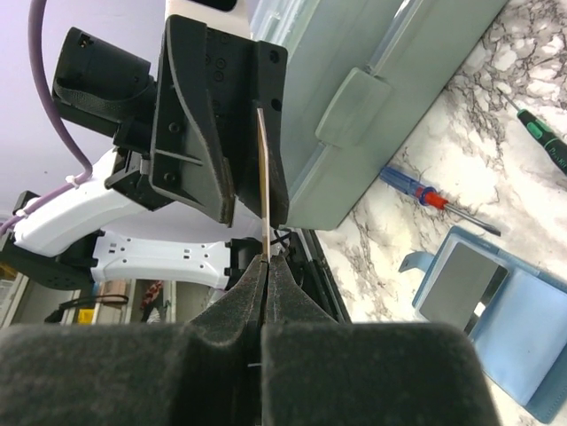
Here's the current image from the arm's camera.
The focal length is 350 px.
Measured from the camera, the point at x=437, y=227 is 15.6 inches away.
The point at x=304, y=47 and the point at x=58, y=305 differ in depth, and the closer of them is the point at x=304, y=47.
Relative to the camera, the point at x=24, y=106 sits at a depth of 22.3 inches.
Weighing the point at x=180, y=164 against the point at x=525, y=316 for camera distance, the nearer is the point at x=180, y=164.
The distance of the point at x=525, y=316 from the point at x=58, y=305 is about 100.6 inches.
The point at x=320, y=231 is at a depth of 24.3 inches.
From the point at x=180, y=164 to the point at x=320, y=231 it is 16.9 inches.
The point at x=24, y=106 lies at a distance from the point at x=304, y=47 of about 19.4 inches.
